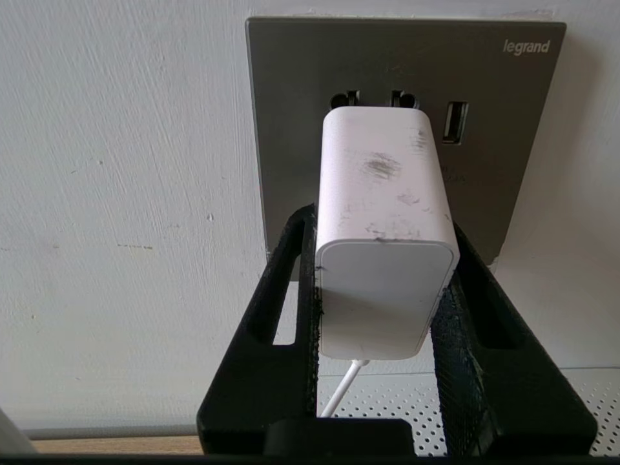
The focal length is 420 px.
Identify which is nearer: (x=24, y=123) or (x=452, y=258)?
(x=452, y=258)

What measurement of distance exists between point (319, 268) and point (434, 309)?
0.105ft

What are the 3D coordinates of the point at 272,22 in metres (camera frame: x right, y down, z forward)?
(-0.010, -0.056, 0.114)

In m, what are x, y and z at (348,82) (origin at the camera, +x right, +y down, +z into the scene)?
(0.011, -0.043, 0.121)

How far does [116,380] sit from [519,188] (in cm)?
19.7

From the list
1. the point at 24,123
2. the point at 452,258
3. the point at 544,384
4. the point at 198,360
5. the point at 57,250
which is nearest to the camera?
the point at 544,384

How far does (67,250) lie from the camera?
6.49 inches

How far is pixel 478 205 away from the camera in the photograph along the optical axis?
0.142 m

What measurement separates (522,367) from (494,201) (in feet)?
0.272

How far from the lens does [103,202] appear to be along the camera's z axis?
0.153 metres

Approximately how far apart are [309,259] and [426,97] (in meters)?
0.061

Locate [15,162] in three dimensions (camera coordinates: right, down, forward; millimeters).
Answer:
(-98, -23, 146)

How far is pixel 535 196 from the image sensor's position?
0.478 ft

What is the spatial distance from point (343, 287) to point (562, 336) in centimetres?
13.9

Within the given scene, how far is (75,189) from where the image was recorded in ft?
0.495

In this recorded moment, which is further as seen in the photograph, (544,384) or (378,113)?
(378,113)

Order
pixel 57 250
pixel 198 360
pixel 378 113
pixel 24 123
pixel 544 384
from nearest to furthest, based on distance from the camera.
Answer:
pixel 544 384 < pixel 378 113 < pixel 24 123 < pixel 57 250 < pixel 198 360

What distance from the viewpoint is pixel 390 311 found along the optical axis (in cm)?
10.5

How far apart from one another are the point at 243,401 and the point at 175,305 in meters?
0.121

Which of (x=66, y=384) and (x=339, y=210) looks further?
(x=66, y=384)

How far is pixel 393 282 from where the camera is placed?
9.7 centimetres

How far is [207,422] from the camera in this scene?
0.064 meters

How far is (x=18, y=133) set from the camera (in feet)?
0.461
